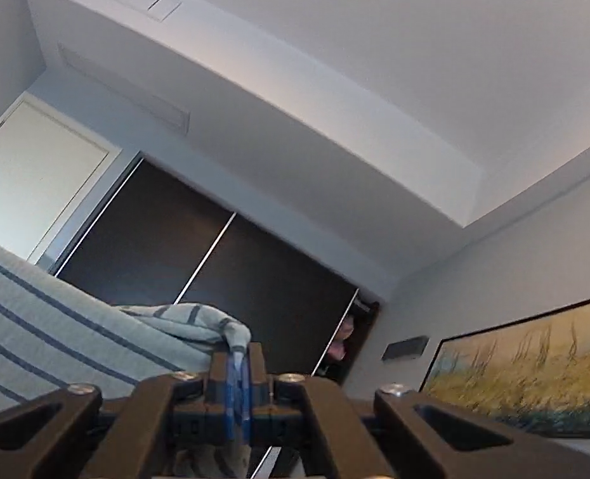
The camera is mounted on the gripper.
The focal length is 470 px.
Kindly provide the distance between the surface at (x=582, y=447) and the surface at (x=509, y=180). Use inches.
Around 53.2in, point to point.
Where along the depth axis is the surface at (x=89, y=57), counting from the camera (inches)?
It's roughly 99.4in from the lens.
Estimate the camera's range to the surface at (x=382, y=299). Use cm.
About 300.2cm from the camera.
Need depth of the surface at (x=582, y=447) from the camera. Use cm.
Roughly 85.3cm from the viewpoint.
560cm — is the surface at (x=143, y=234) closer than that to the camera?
Yes.
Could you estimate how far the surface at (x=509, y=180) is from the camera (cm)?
Roughly 195.9cm.
